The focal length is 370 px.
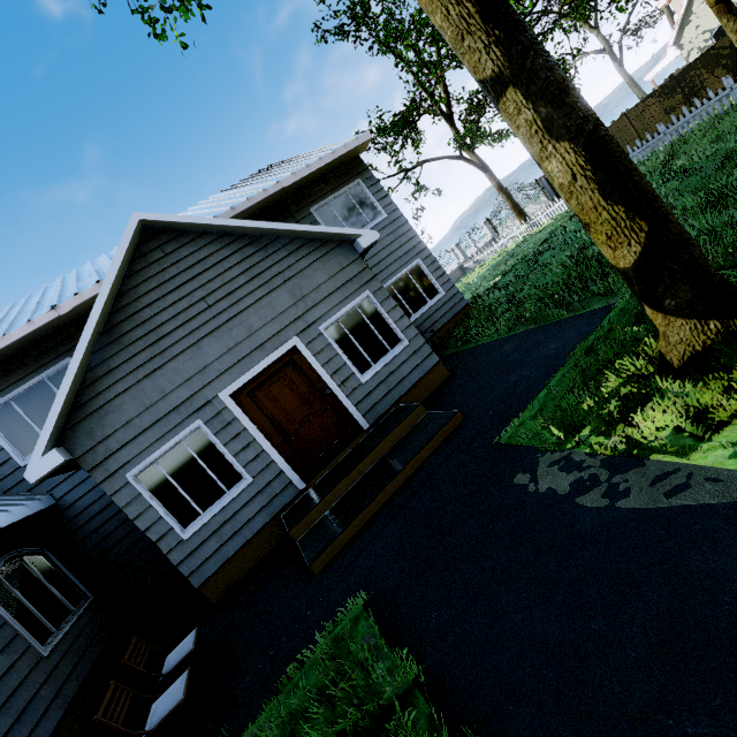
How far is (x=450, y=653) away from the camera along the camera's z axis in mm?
2543

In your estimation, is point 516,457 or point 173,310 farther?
point 173,310

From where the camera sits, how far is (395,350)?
25.0 ft

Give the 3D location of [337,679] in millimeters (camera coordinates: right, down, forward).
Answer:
(-233, 2382, 2818)

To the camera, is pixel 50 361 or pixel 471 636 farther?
pixel 50 361

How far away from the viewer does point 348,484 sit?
5957mm

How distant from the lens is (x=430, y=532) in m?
3.82

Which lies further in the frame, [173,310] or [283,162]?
[283,162]

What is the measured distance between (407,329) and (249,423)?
11.9 feet

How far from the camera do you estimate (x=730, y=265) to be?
164 inches

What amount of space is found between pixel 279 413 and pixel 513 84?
5.64 m

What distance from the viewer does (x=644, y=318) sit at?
4297mm

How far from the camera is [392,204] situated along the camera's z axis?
1153 cm

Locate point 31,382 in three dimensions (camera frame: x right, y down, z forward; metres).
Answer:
(-7.27, 0.31, 7.95)

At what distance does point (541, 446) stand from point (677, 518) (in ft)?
4.66

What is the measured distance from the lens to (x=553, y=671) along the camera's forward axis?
2051 mm

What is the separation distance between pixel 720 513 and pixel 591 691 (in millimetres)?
1269

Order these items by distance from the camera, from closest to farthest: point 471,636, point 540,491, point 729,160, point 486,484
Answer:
point 471,636, point 540,491, point 486,484, point 729,160

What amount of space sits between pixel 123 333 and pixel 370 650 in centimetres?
580

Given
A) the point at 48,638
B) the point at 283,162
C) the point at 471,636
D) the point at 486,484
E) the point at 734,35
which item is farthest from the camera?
the point at 283,162

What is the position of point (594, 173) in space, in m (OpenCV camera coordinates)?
(1.85, -1.60, 3.02)

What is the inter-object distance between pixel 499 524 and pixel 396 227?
1004 cm

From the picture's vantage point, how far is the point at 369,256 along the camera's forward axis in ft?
36.2
